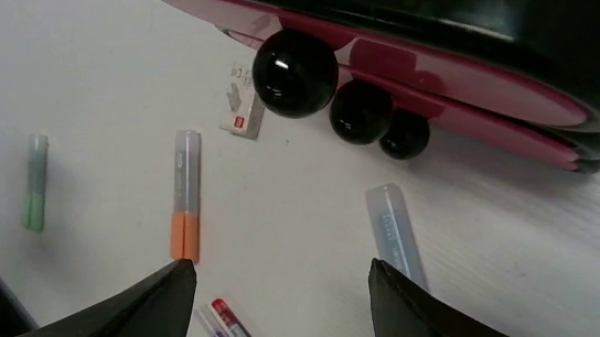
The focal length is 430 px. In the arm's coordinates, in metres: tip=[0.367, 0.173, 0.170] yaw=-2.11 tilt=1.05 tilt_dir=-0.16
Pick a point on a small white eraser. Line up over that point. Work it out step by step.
Small white eraser: pixel (242, 116)
Where the gripper would land: (420, 258)
Error right in the image ≈ -0.135 m
Error up in the image ≈ 0.109 m
Image right, in the arm's axes = (cos(yaw), sin(yaw)) = (cos(-2.11), sin(-2.11)) = (-0.513, -0.858)
Image up, in the arm's axes = (-sin(yaw), cos(yaw)) = (0.858, -0.513)
Move = error right · image right + error up · image up = -0.135 · (-0.513, -0.858) + 0.109 · (0.858, -0.513) = (0.163, 0.060) m
New position = tip + move = (0.367, 0.173) + (0.163, 0.060) = (0.530, 0.233) m
Distance to move = √(0.163² + 0.060²) = 0.174 m
Lined up to begin with (within 0.02 m)? 0.174 ≥ 0.02, so no
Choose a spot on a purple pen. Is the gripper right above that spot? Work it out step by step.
Purple pen: pixel (205, 316)
Where the gripper would land: (420, 258)
Error right in the image ≈ -0.191 m
Error up in the image ≈ -0.056 m
Image right, in the arm's axes = (cos(yaw), sin(yaw)) = (cos(-2.11), sin(-2.11)) = (-0.513, -0.858)
Image up, in the arm's axes = (-sin(yaw), cos(yaw)) = (0.858, -0.513)
Move = error right · image right + error up · image up = -0.191 · (-0.513, -0.858) + (-0.056) · (0.858, -0.513) = (0.050, 0.193) m
New position = tip + move = (0.367, 0.173) + (0.050, 0.193) = (0.417, 0.366) m
Distance to move = √(0.050² + 0.193²) = 0.199 m
Lined up (within 0.02 m)? 0.199 ≥ 0.02, so no
